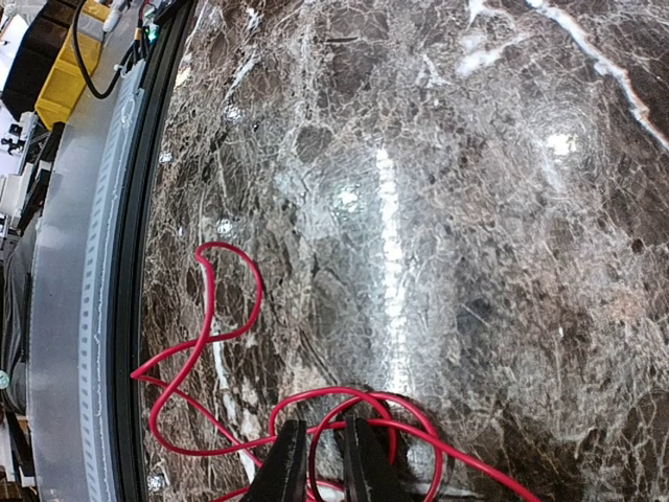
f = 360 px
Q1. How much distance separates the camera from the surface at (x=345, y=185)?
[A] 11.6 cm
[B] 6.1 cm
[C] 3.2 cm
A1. [A] 11.6 cm

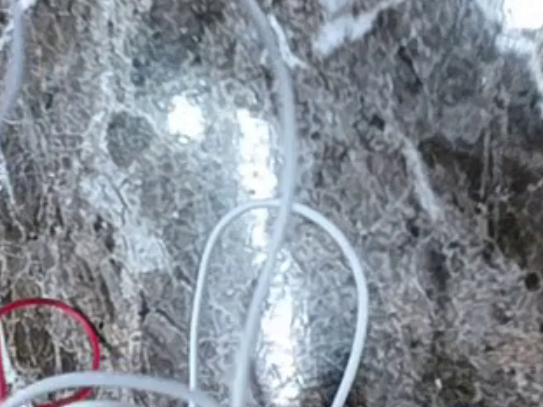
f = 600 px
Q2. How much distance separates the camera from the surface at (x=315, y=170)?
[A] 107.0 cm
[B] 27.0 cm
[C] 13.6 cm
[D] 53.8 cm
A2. [C] 13.6 cm

